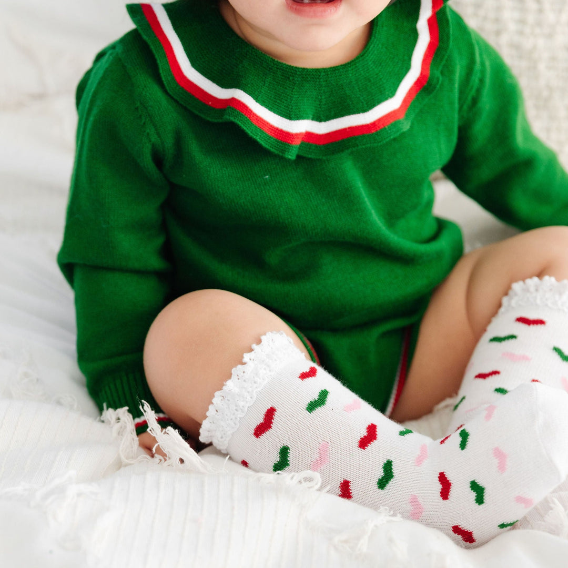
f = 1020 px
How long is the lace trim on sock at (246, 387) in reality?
Approximately 0.074 m.
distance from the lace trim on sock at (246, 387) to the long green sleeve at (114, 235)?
Approximately 0.140 m.
